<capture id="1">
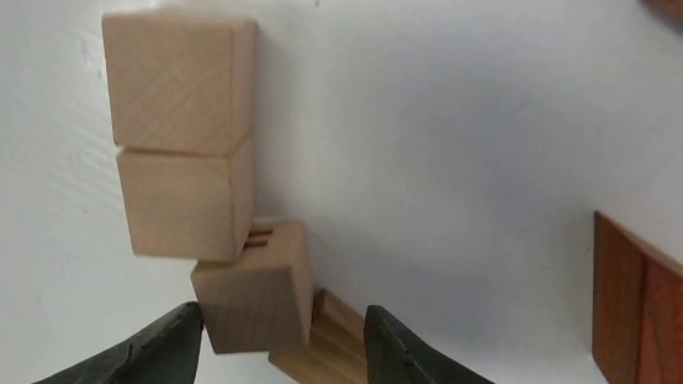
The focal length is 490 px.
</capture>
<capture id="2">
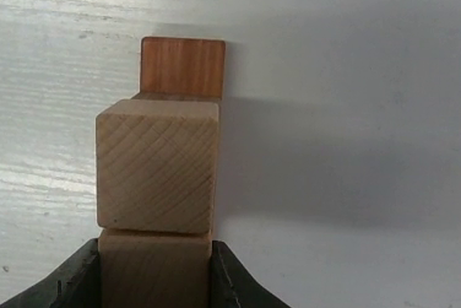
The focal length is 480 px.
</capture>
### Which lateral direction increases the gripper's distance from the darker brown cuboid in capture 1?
left

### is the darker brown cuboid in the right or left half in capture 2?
left

